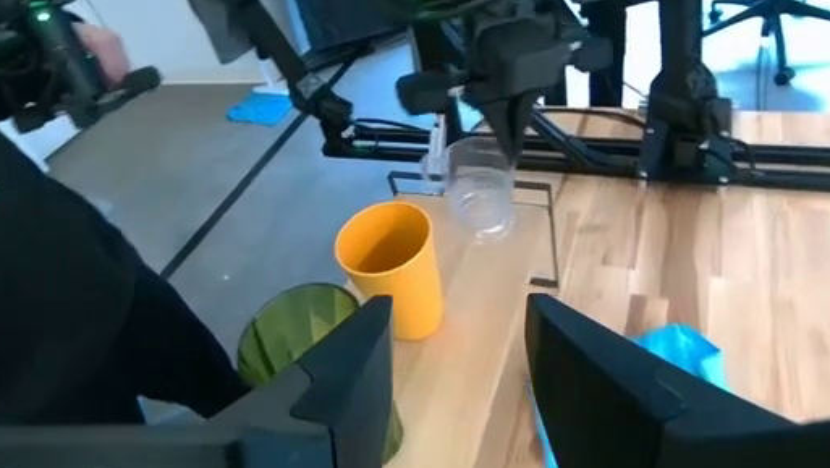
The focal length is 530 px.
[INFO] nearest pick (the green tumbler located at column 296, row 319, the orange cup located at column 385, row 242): green tumbler
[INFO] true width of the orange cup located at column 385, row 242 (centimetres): 7
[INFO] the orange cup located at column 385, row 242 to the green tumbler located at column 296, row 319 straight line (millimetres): 132
